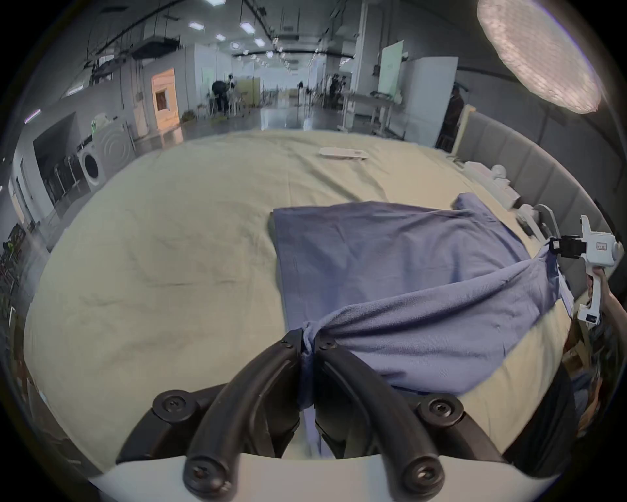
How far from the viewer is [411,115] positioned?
247.1 centimetres

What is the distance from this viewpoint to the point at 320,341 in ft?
0.292

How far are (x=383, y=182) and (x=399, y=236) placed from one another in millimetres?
203

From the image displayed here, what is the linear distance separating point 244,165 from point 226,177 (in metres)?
0.070

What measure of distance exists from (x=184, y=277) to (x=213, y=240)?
7.1 centimetres

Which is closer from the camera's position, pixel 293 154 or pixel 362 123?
pixel 293 154

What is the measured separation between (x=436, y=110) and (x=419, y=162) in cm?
255.3

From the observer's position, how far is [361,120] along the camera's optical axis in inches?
155.67

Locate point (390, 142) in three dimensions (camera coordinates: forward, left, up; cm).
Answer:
(73.8, -36.5, 52.1)

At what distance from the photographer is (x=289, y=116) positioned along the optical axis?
3.631 metres

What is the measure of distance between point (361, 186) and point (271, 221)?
218mm

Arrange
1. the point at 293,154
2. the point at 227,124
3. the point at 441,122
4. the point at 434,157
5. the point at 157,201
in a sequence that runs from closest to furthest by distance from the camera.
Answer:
1. the point at 157,201
2. the point at 293,154
3. the point at 434,157
4. the point at 441,122
5. the point at 227,124

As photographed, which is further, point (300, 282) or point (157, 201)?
point (157, 201)

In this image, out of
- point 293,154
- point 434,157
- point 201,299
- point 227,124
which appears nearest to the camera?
point 201,299

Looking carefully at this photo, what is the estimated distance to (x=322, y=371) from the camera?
74 mm

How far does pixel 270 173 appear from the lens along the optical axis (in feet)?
1.288

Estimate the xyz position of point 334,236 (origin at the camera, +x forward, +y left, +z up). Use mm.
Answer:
(255, -29, 21)

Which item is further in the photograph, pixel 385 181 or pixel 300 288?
pixel 385 181

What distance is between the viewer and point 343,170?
1.404ft

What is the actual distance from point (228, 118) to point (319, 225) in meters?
5.387

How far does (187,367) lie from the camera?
0.430 feet

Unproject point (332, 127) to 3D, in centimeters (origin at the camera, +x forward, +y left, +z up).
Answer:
(307.6, -36.5, 242.4)

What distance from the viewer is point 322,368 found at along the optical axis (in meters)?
0.074
